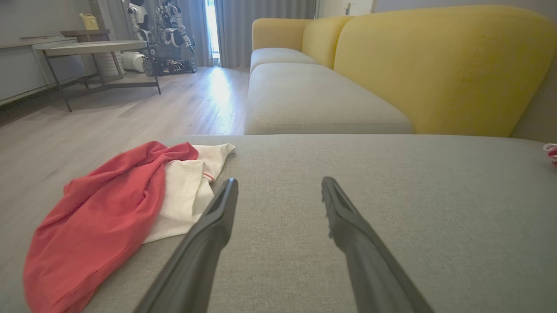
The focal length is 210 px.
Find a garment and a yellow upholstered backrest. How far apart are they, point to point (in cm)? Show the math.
Garment: pixel (92, 233), depth ≈ 20.4 cm
Yellow upholstered backrest: pixel (453, 61), depth ≈ 59.6 cm
Difference across the image ≈ 78.8 cm
Depth difference = 59.6 − 20.4 = 39.2 cm
Straight-line distance = √(difference across the image² + depth difference²) = √(78.8² + 39.2²) = 88.0 cm
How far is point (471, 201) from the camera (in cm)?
29.4
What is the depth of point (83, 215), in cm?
21.0
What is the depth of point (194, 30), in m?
3.191
